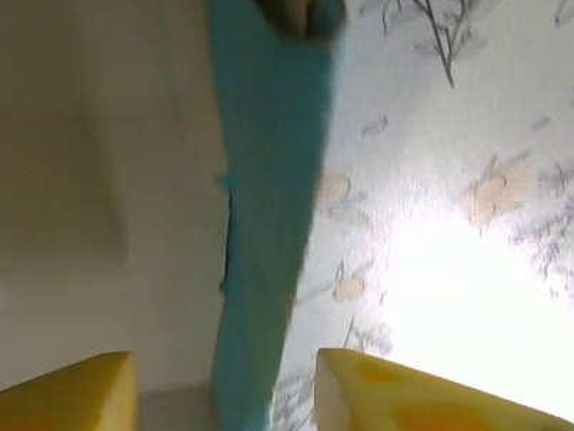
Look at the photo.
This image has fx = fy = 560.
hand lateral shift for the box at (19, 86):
left by 3 cm
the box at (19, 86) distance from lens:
8 cm
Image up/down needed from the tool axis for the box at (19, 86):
up
